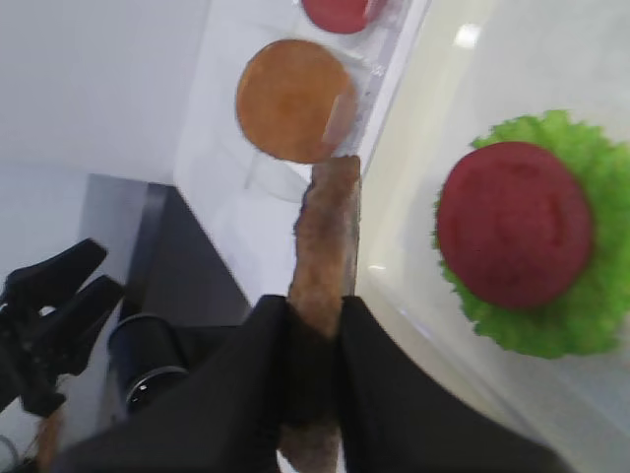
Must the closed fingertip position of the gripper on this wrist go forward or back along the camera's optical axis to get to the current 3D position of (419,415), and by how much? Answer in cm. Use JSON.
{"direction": "back", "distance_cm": 5.5}

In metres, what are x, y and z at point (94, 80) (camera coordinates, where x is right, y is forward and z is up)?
(-0.327, 0.708, 0.206)

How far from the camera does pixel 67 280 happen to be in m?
0.386

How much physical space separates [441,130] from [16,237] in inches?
31.35

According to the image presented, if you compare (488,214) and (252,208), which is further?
(252,208)

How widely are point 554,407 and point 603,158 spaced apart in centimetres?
12.1

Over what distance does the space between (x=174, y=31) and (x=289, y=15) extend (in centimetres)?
30.0

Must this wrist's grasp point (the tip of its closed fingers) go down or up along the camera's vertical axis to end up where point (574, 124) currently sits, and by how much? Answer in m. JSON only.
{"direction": "up", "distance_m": 0.069}

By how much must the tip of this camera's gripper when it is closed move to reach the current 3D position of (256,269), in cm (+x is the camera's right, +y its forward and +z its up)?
(-6.7, 40.6, -2.8)

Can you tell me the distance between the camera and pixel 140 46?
0.721 meters

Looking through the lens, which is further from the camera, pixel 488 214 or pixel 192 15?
pixel 192 15

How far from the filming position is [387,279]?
0.346 meters

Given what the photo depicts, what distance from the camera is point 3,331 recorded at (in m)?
0.321

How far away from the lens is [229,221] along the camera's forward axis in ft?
1.973

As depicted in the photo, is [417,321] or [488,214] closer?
[488,214]

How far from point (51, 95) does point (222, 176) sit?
288 mm

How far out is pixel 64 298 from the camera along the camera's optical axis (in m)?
0.379

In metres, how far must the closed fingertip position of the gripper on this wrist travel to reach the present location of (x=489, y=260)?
0.149

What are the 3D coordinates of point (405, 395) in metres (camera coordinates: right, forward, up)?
(0.013, 0.074, -0.027)

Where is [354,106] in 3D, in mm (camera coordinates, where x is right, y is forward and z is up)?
(30, 384, 92)

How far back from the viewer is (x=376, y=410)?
2.72 inches

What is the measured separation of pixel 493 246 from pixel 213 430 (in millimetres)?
208

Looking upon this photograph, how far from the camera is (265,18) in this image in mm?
564

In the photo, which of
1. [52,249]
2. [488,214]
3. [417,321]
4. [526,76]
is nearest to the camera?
[488,214]

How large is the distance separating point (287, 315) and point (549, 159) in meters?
0.166

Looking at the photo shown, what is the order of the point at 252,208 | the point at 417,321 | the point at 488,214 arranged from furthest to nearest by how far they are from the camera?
the point at 252,208 > the point at 417,321 > the point at 488,214

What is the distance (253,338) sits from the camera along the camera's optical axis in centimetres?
9.3
